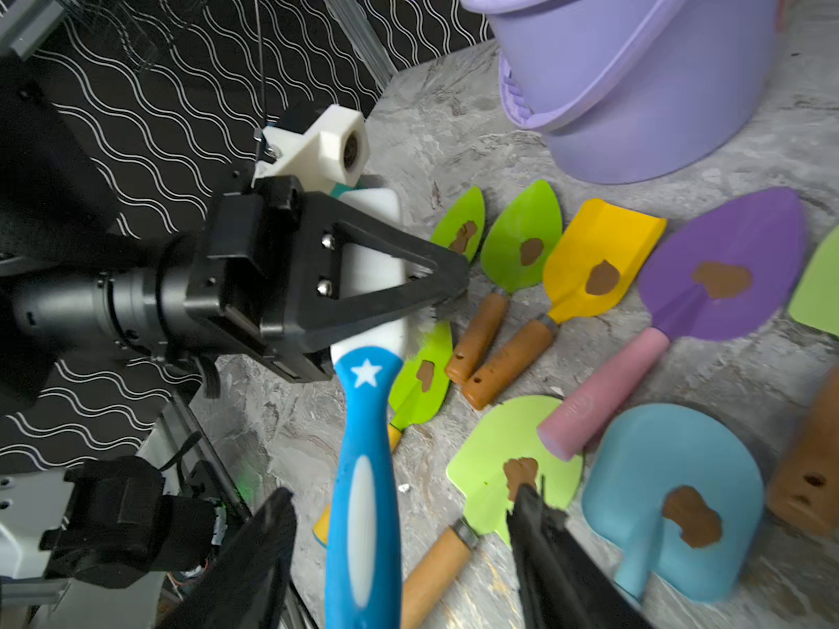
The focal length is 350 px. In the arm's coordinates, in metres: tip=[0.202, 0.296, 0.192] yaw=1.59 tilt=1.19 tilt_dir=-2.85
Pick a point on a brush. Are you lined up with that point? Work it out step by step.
Brush: pixel (367, 464)
Spot straight below the gripper: (567, 557)
Gap right in the image ≈ -0.018 m
Gap up in the image ≈ 0.013 m
Image right, in the arm's axes = (cos(yaw), sin(yaw)) = (cos(1.59), sin(1.59)) = (-0.019, 1.000)
Image up, in the arm's axes = (-sin(yaw), cos(yaw)) = (-1.000, -0.019)
Move = gap right * image right + gap up * image up = -0.018 * (-0.019, 1.000) + 0.013 * (-1.000, -0.019) = (-0.013, -0.018) m
Target = tip + move = (0.202, 0.296) + (-0.013, -0.018) = (0.189, 0.278) m
Length of the move = sqrt((-0.013)^2 + (-0.018)^2) = 0.022 m
Lined up (within 0.02 m)? 0.022 >= 0.02, so no
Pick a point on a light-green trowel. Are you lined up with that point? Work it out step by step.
Light-green trowel: pixel (487, 458)
Spot straight below the gripper: (567, 557)
Gap right in the image ≈ -0.040 m
Gap up in the image ≈ 0.057 m
Image right, in the arm's axes = (cos(yaw), sin(yaw)) = (cos(1.59), sin(1.59)) = (-0.019, 1.000)
Image up, in the arm's axes = (-sin(yaw), cos(yaw)) = (-1.000, -0.019)
Move = gap right * image right + gap up * image up = -0.040 * (-0.019, 1.000) + 0.057 * (-1.000, -0.019) = (-0.056, -0.041) m
Target = tip + move = (0.202, 0.296) + (-0.056, -0.041) = (0.146, 0.255) m
Length of the move = sqrt((-0.056)^2 + (-0.041)^2) = 0.069 m
Lined up (within 0.02 m)? 0.069 >= 0.02, so no
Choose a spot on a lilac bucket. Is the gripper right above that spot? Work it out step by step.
Lilac bucket: pixel (651, 110)
Spot straight below the gripper: (567, 557)
Gap right in the image ≈ 0.132 m
Gap up in the image ≈ 0.226 m
Image right, in the arm's axes = (cos(yaw), sin(yaw)) = (cos(1.59), sin(1.59)) = (-0.019, 1.000)
Image up, in the arm's axes = (-sin(yaw), cos(yaw)) = (-1.000, -0.019)
Move = gap right * image right + gap up * image up = 0.132 * (-0.019, 1.000) + 0.226 * (-1.000, -0.019) = (-0.229, 0.128) m
Target = tip + move = (0.202, 0.296) + (-0.229, 0.128) = (-0.027, 0.424) m
Length of the move = sqrt((-0.229)^2 + 0.128^2) = 0.262 m
Lined up (within 0.02 m)? 0.262 >= 0.02, so no
